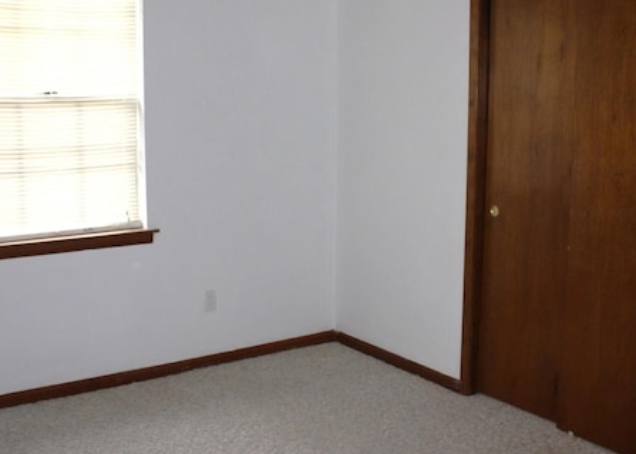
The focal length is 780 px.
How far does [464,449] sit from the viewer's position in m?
3.37

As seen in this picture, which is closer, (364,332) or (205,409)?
(205,409)

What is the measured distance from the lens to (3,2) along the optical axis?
3427mm

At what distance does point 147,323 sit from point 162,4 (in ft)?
5.35

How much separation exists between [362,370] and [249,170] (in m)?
1.24

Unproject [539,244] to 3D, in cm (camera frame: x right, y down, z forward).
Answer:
(101, 8, 363)

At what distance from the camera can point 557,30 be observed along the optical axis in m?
3.44

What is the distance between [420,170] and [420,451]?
4.72 ft

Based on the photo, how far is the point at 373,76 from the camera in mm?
4277

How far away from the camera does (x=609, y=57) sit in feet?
10.4

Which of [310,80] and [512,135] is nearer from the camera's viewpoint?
[512,135]

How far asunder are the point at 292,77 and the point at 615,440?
7.91ft

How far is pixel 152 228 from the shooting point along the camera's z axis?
398 cm

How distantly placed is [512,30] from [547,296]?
4.02 ft

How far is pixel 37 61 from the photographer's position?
3.57 m

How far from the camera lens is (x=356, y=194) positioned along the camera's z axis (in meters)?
4.50

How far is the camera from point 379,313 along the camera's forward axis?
4.43 metres

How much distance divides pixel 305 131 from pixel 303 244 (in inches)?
25.8

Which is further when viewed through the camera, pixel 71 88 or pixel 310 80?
pixel 310 80

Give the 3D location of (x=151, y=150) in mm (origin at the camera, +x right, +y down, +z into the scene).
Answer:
(-844, -389, 3904)

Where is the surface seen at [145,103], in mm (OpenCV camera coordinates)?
(-862, -619, 3843)
